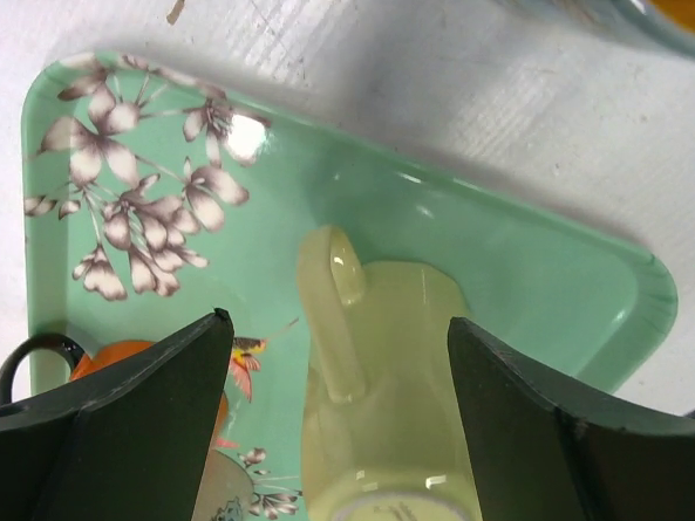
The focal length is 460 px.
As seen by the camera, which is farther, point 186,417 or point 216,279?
point 216,279

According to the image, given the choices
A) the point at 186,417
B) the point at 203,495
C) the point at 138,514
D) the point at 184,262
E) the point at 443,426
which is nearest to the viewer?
the point at 138,514

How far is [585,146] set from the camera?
7.67 inches

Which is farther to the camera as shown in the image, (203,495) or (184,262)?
(203,495)

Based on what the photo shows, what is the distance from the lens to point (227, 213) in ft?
0.719

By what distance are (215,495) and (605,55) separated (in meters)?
0.316

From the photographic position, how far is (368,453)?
0.147 m

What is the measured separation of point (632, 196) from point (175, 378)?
0.202m

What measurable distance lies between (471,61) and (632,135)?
7.5 centimetres

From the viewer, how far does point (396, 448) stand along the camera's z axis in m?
0.147

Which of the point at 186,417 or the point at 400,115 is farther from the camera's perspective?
the point at 400,115

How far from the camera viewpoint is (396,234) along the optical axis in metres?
0.219

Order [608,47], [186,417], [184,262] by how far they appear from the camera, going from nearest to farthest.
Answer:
[186,417]
[608,47]
[184,262]

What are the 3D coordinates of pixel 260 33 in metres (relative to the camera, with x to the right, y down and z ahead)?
(-0.034, -0.089, 0.182)

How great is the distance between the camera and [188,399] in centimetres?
11.4

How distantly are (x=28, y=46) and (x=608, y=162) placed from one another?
248 millimetres

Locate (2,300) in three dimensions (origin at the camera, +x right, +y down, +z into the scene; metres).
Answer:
(-0.197, 0.023, 0.262)

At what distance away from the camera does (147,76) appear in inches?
7.50

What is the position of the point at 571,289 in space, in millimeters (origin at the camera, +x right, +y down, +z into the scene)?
(112, 15, 228)

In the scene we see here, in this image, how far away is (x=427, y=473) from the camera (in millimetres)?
142

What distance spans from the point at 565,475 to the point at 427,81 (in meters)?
0.160

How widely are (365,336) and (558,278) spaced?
0.108 meters

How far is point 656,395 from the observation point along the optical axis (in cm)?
26.3
